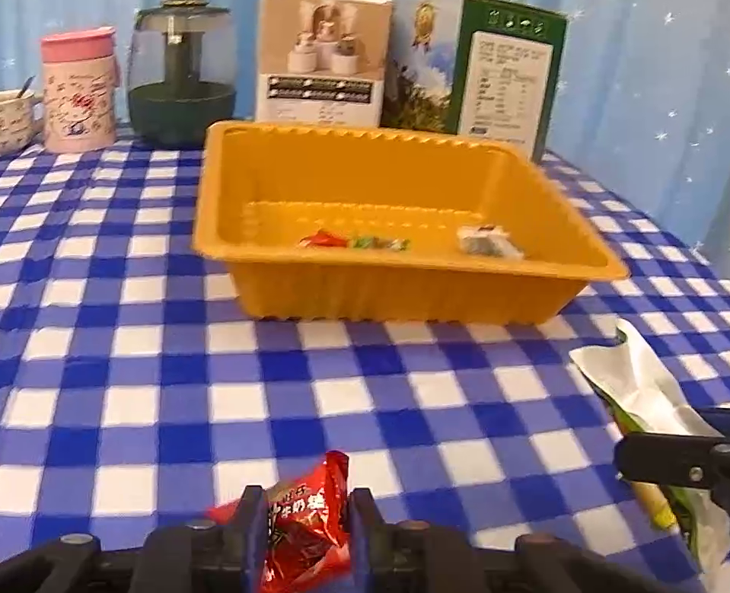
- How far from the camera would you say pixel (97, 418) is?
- 26.1 centimeters
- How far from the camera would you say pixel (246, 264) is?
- 30.9 centimeters
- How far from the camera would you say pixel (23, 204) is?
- 44.6 centimeters
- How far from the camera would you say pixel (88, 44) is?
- 52.7 centimeters
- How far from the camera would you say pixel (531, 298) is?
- 36.7 centimeters
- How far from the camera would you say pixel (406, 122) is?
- 62.6 centimeters
